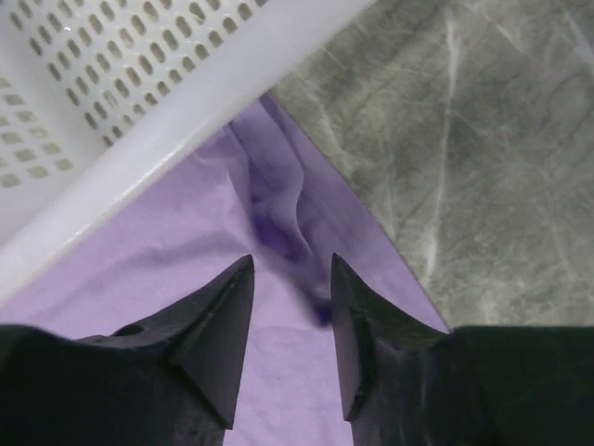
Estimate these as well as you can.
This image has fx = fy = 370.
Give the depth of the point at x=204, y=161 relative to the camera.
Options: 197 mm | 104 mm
197 mm
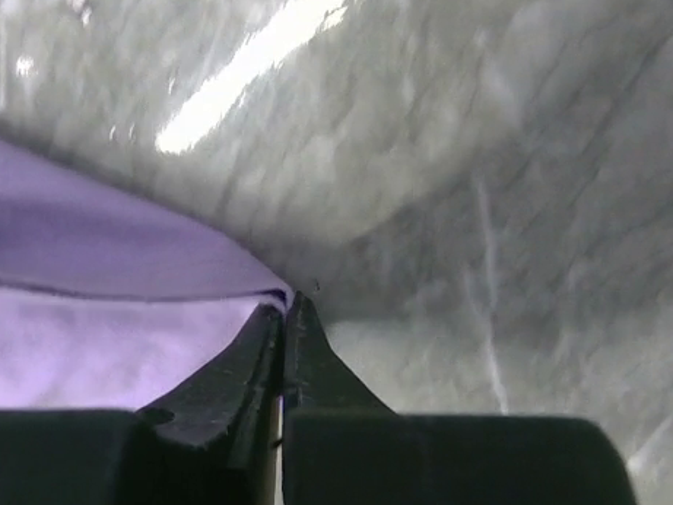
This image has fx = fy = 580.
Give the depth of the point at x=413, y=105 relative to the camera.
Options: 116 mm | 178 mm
116 mm
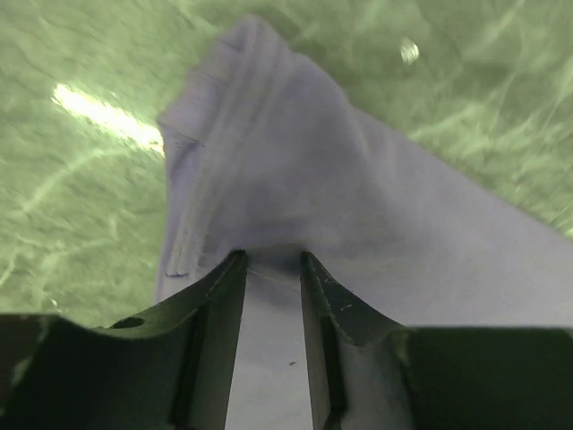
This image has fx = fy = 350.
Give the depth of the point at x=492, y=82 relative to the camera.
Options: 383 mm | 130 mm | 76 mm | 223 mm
130 mm
